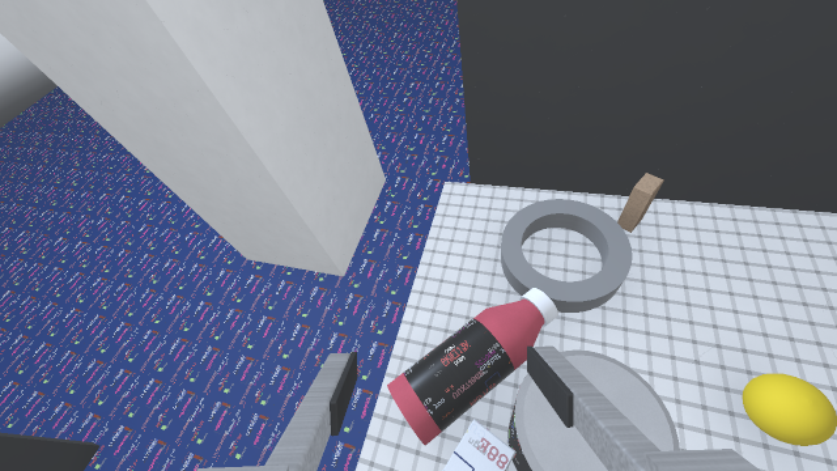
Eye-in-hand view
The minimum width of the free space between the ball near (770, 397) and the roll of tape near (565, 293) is 4 in.
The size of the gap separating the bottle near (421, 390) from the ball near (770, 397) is 5 in.
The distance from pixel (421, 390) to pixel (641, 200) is 10 in.
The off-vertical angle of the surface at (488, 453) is 90 degrees.
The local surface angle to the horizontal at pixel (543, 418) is 0 degrees.
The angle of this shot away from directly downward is 37 degrees.
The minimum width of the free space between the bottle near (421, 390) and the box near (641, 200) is 5 in.
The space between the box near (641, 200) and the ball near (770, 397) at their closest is 6 in.
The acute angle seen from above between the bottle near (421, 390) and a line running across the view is 35 degrees.
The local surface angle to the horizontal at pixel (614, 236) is 1 degree.
